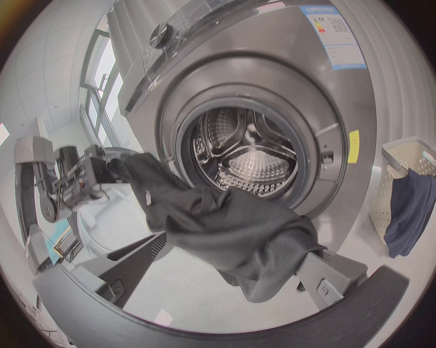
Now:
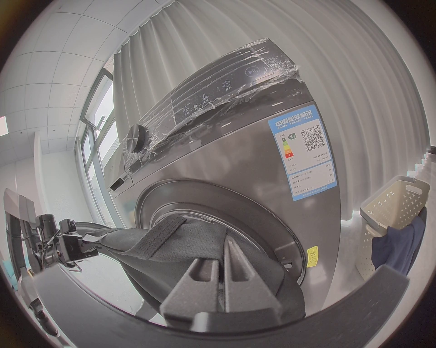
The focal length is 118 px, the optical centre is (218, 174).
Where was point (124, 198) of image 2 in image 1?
[142, 112]
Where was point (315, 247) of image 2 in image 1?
[357, 133]
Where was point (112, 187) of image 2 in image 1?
[127, 108]
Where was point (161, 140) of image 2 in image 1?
[194, 23]
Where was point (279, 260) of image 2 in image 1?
[320, 151]
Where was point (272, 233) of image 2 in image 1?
[314, 109]
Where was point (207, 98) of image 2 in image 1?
out of view
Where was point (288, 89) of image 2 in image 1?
out of view
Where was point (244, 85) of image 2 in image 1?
out of view
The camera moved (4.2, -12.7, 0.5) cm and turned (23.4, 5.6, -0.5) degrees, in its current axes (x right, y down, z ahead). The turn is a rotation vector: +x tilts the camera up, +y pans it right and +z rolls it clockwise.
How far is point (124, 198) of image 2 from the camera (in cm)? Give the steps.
Match in image 1: (142, 112)
Lens distortion: too large to triangulate
Depth ≈ 28.6 cm
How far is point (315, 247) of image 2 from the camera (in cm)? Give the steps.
Match in image 1: (357, 133)
Lens distortion: too large to triangulate
Depth ≈ 13.6 cm
